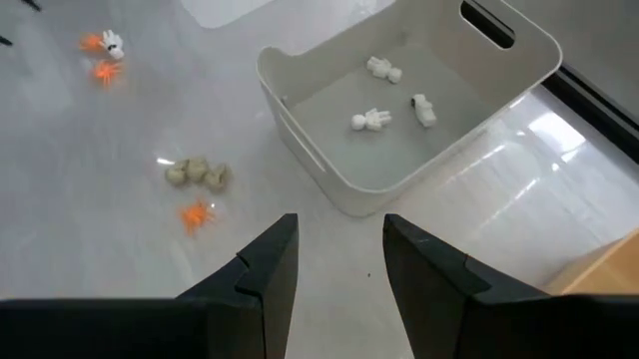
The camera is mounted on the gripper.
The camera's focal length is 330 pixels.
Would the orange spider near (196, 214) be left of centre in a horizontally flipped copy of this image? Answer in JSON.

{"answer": "no"}

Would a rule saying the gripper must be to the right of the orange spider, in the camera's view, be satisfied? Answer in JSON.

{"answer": "yes"}

